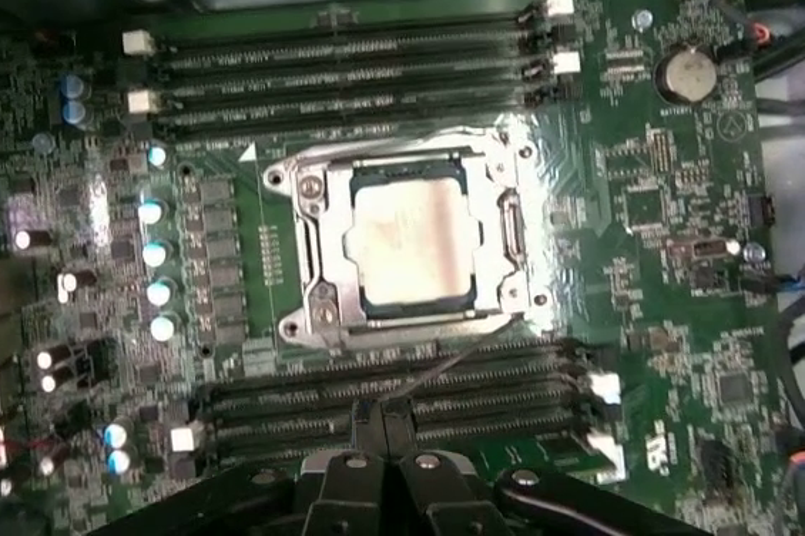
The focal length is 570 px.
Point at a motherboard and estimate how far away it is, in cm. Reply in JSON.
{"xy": [265, 214], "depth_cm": 20.9}
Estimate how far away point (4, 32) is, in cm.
20.2
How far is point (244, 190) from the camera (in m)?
0.209
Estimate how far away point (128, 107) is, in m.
0.205
